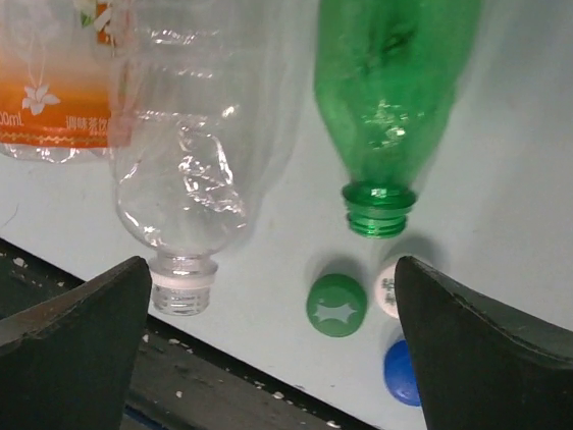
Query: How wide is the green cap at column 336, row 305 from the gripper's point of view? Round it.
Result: The physical width of the green cap at column 336, row 305 comes out to 1 in.
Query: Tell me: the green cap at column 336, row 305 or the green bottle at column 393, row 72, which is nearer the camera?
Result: Between the green cap at column 336, row 305 and the green bottle at column 393, row 72, the lens is nearest to the green bottle.
